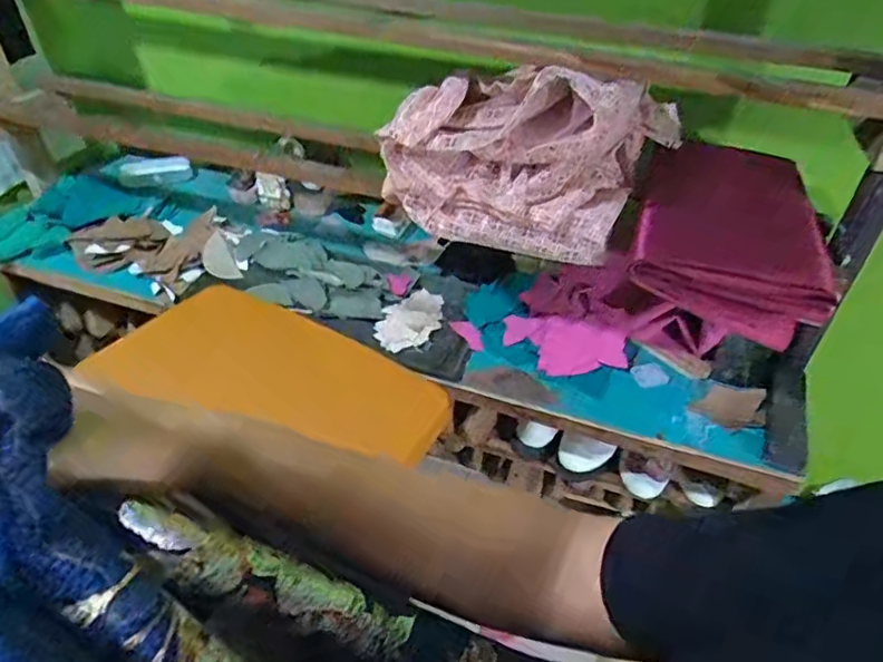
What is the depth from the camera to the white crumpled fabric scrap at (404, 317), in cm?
110.2
